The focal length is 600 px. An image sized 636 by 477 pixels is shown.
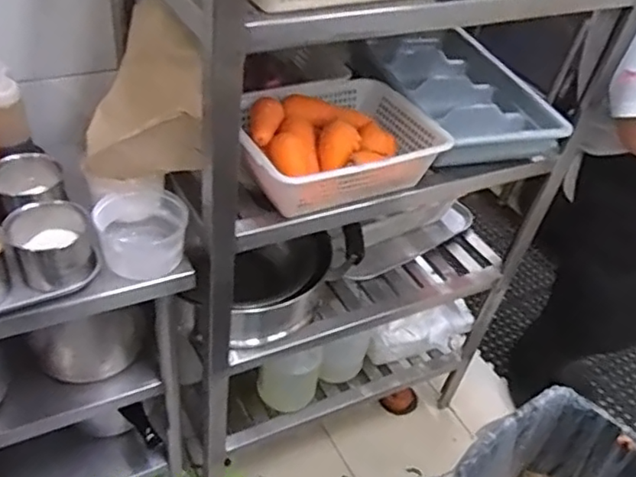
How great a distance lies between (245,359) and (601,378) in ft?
4.445

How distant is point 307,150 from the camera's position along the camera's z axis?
1005 mm

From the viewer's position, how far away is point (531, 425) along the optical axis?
1.254m

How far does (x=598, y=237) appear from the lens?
1423mm

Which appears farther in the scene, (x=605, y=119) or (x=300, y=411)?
(x=300, y=411)

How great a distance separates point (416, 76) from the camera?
1413 millimetres

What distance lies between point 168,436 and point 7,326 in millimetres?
535

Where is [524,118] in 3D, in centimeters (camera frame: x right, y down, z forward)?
(39.0, -22.5, 120.8)

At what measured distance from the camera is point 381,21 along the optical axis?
2.842ft

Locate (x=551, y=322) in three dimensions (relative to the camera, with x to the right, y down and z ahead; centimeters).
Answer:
(58.0, 21.5, 152.8)

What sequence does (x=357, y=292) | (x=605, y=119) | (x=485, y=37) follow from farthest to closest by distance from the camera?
(x=485, y=37) → (x=357, y=292) → (x=605, y=119)

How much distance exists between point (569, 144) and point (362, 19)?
59.5cm

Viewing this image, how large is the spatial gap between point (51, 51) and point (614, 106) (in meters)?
1.060

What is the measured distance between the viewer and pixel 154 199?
994mm

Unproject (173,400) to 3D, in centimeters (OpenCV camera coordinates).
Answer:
(-29.9, 33.4, 117.6)

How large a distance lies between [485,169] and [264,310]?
50.3 centimetres

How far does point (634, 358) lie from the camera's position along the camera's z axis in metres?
2.059

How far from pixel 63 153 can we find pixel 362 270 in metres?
0.711

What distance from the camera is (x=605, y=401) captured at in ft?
6.268

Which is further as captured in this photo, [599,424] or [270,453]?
[270,453]

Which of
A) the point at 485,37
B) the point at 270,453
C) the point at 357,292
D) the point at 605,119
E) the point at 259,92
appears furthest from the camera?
the point at 485,37

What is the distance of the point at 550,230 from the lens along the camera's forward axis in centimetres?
149.4

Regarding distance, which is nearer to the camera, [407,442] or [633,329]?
[633,329]
